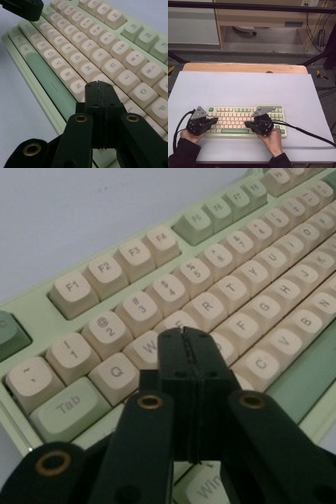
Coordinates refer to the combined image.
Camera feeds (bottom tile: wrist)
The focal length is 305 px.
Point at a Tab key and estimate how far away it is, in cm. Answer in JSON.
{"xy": [66, 406], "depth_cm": 11.8}
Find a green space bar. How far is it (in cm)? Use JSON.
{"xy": [335, 342], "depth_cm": 14.7}
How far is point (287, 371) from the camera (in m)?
0.141
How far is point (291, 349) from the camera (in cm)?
14.2
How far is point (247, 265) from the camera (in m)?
0.169
